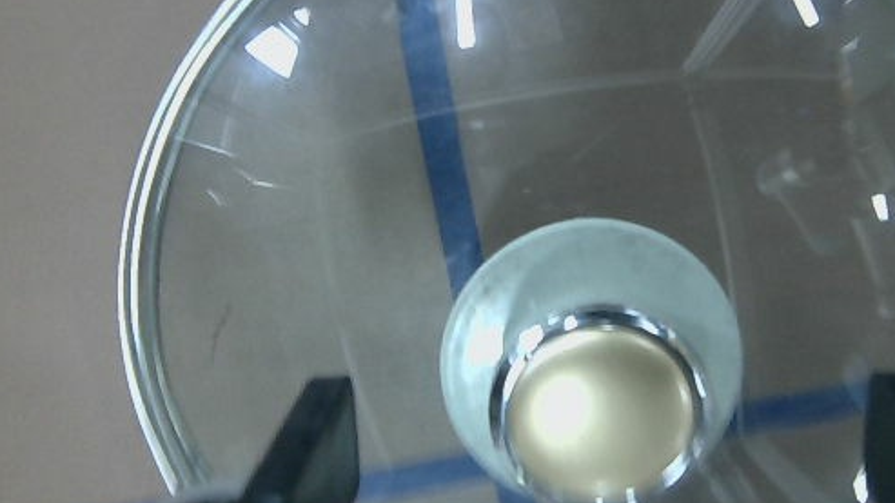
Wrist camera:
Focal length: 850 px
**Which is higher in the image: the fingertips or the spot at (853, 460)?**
the fingertips

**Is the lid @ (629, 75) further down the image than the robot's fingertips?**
no

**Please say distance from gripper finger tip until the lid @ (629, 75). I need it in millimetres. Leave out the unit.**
93

